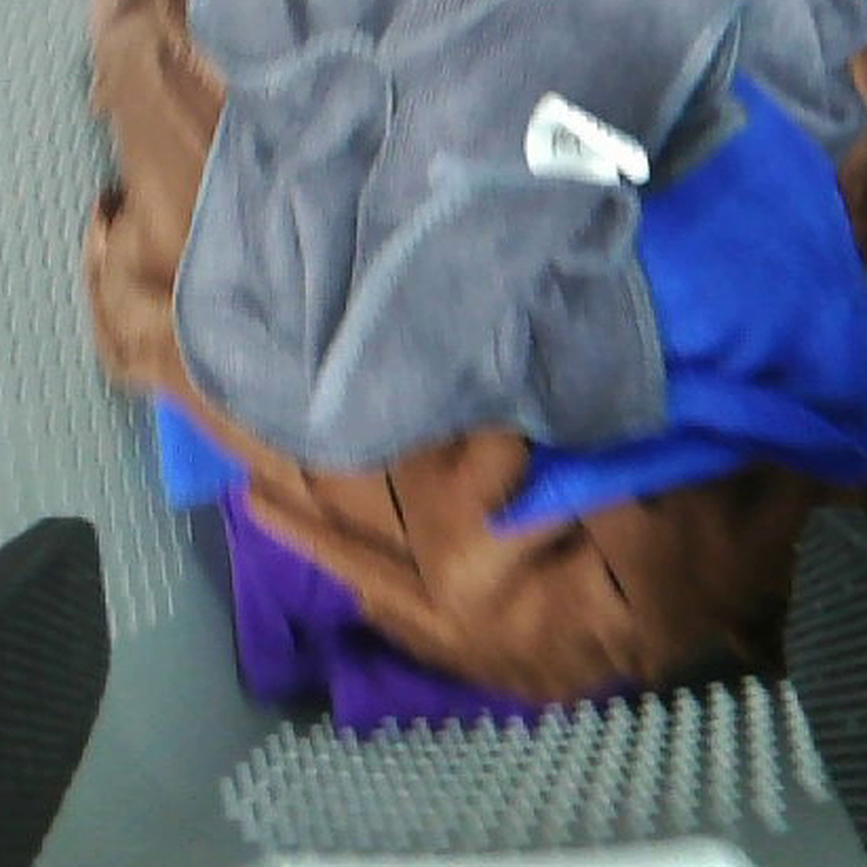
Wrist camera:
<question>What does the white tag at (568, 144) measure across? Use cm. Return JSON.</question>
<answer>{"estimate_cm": 1.5}</answer>
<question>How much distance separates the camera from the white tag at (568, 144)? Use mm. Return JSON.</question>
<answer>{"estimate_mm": 243}</answer>
